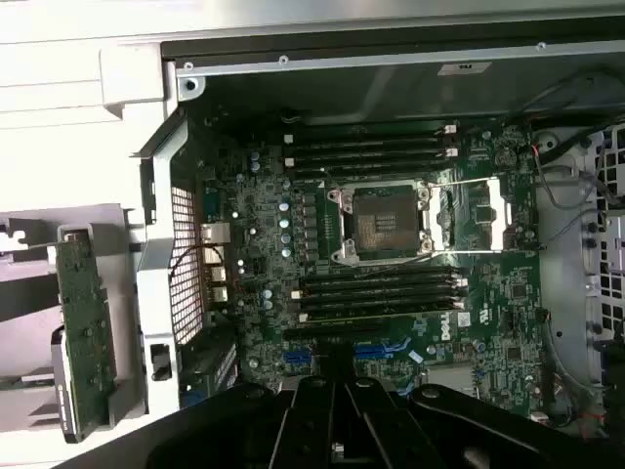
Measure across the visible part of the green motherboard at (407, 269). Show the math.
Real span ≈ 30.5 cm
Edges: (209, 276), (538, 266)
Span in pixels = √((538 - 209)² + (276 - 266)²) = 329 px
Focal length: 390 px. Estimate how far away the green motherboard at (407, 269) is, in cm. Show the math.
Distance = focal length × real span / span in pixels = 390 × 30.5 / 329 = 36.2 cm
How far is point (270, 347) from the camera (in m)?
0.36
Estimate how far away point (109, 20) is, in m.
0.36
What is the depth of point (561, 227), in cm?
36.9
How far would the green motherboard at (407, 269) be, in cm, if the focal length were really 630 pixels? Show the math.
Distance = focal length × real span / span in pixels = 630 × 30.5 / 329 = 58.4 cm
